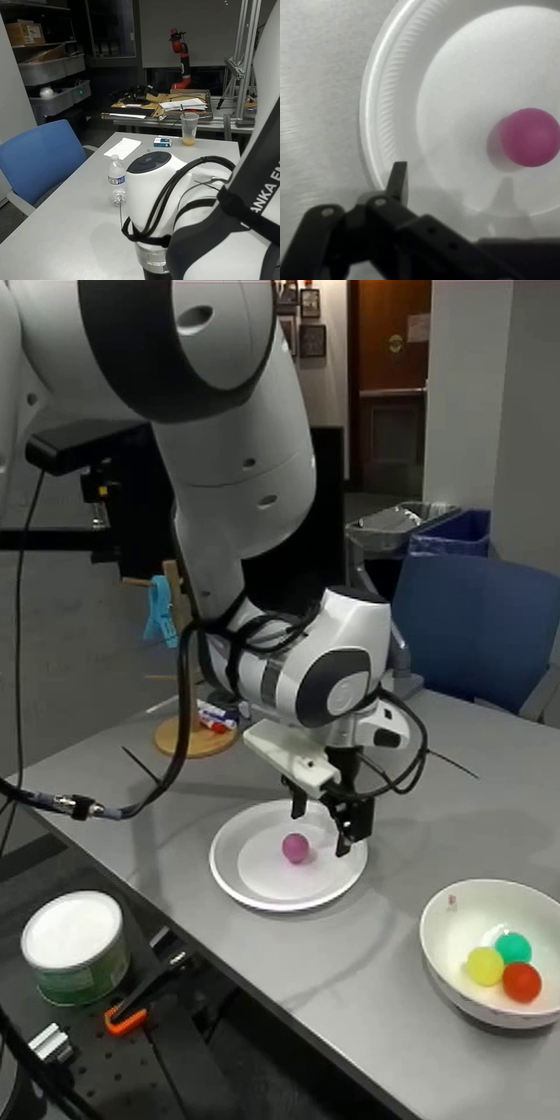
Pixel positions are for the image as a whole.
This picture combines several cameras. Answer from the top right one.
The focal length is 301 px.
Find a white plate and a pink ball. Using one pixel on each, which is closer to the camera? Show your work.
White plate: at (477, 63), depth ≈ 20.5 cm
Pink ball: at (531, 137), depth ≈ 18.0 cm
Compare the depths: 18.0 < 20.5
Closer: pink ball
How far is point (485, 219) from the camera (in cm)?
22.2
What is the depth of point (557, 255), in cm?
9.0
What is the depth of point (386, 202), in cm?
11.5
